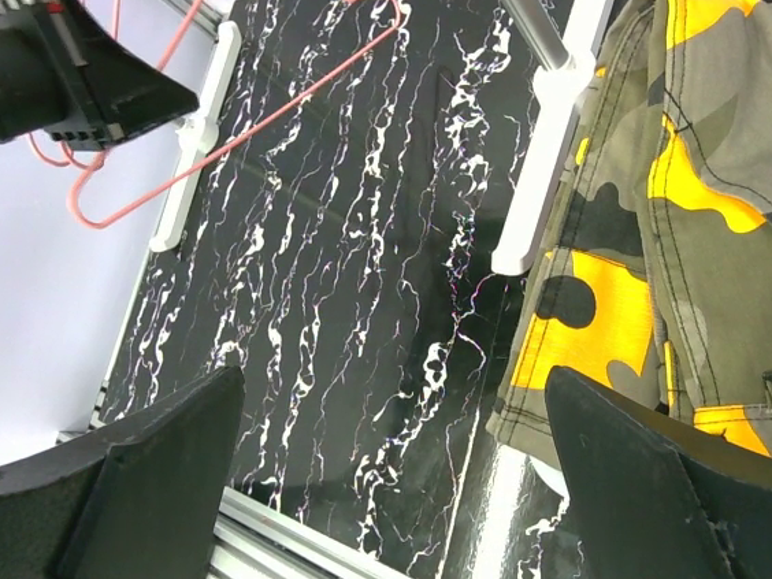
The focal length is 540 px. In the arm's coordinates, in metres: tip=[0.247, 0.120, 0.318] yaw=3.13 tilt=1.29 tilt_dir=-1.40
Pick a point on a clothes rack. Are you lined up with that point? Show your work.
Clothes rack: at (537, 197)
Where the gripper would land, going straight down: (625, 455)
Gap right in the picture ≈ -0.034 m
Gap up in the picture ≈ 0.215 m
Picture right, in the arm's axes = (cos(yaw), sin(yaw)) = (cos(3.13), sin(3.13)) = (-1.000, 0.012)
Picture up, in the arm's axes = (-sin(yaw), cos(yaw)) = (-0.012, -1.000)
Move = gap right × picture right + gap up × picture up = -0.034 × (-1.000, 0.012) + 0.215 × (-0.012, -1.000) = (0.031, -0.215) m
New position = tip + move = (0.247, 0.120) + (0.031, -0.215) = (0.278, -0.095) m
Length of the move = √(0.031² + (-0.215)²) = 0.217 m
Lined up (within 0.02 m)? 0.217 ≥ 0.02, so no
